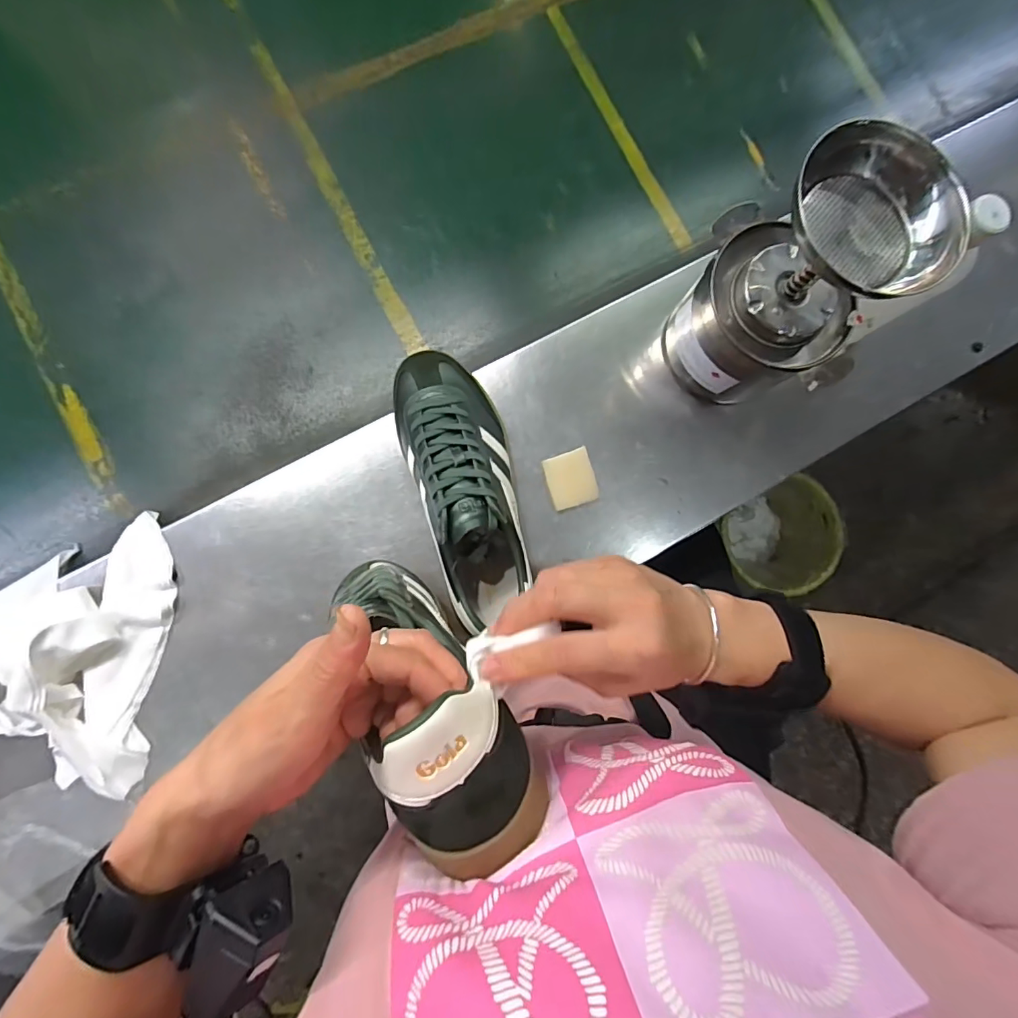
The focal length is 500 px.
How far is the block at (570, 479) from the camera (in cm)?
52.7
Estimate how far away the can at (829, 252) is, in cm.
44.6
